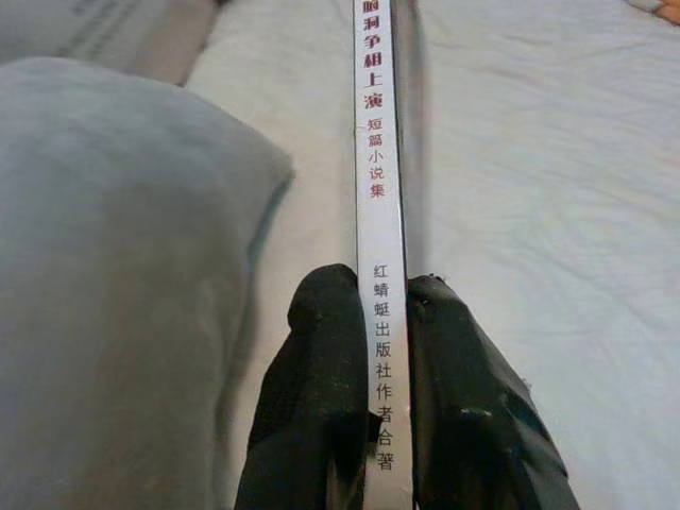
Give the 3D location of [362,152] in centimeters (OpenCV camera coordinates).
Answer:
(0.4, -2.3, 9.6)

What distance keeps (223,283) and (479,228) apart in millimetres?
226

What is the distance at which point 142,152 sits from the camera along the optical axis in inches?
9.88

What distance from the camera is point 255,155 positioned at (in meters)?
0.361

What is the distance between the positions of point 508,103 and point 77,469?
1.758 ft

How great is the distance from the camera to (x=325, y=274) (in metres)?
0.092

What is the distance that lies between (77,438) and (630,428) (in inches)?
11.28

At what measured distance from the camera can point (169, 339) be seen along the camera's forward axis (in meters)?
0.206

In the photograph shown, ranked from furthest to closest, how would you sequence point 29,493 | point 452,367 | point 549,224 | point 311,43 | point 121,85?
point 311,43, point 549,224, point 121,85, point 29,493, point 452,367

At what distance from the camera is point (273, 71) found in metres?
0.650

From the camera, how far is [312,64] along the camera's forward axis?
2.141ft

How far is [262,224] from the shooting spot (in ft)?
1.323

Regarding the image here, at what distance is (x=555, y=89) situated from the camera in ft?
1.742

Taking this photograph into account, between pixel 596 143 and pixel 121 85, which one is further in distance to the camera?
pixel 596 143

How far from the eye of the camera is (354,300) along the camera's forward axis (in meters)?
0.083

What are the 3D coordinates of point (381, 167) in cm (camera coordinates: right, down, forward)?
(0.8, -1.9, 9.2)

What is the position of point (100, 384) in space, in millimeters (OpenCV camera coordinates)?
(-96, 50, 171)

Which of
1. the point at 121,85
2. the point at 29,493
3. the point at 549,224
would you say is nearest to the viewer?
the point at 29,493

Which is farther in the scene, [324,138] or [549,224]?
[324,138]

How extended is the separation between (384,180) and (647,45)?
2.282 feet

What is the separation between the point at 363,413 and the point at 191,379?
0.172m

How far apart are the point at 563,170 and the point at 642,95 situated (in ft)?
0.619

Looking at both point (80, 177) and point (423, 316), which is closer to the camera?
point (423, 316)
